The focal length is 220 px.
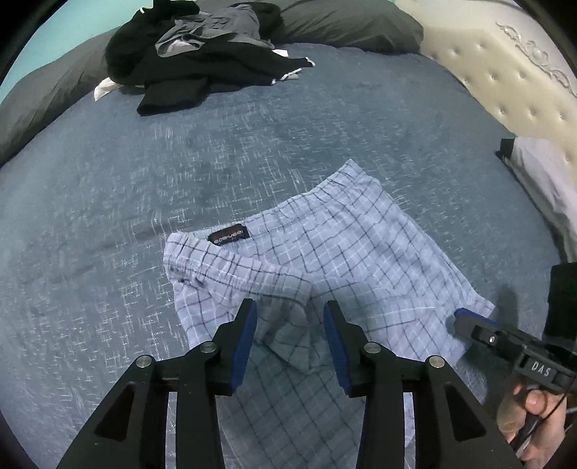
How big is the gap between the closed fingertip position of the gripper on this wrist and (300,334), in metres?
0.03

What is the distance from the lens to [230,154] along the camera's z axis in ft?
0.76

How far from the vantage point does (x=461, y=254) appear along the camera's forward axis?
20.7 centimetres

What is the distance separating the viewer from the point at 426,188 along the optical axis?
24.0 cm

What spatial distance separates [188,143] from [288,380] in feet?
0.90

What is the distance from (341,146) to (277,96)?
0.508 feet

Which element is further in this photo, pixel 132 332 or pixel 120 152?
pixel 120 152

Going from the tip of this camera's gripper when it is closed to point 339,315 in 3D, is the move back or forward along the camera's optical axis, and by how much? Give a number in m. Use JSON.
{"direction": "back", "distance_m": 0.028}

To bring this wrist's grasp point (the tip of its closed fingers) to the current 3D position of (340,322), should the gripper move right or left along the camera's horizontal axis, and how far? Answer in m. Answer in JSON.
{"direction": "right", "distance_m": 0.023}

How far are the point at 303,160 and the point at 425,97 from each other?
47.7 centimetres

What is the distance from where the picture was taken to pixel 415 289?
0.18 m

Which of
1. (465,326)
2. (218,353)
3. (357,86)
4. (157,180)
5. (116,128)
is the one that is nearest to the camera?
(218,353)

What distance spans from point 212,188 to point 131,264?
0.11m

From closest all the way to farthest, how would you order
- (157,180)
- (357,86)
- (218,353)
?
1. (218,353)
2. (157,180)
3. (357,86)

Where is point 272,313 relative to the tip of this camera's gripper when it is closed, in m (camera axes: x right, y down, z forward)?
(-0.011, 0.009, 0.010)

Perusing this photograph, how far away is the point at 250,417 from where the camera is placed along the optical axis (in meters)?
0.11

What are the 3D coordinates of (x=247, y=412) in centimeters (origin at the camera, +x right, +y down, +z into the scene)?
(-2.8, 11.0, 11.5)

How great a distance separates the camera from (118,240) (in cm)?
16.9

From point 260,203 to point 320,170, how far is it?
0.08 metres

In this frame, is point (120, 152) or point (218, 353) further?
point (120, 152)

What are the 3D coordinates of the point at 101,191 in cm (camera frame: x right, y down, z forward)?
(-23.0, -6.6, 19.3)

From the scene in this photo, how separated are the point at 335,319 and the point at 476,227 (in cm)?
27.5

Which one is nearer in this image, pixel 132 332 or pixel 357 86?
pixel 132 332

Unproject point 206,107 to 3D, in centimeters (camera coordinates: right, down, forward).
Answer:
(-13.0, -21.6, 28.2)

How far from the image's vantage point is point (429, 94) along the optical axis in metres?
0.42

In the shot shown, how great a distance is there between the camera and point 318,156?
24.1 cm

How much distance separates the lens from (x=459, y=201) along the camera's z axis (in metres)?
0.24
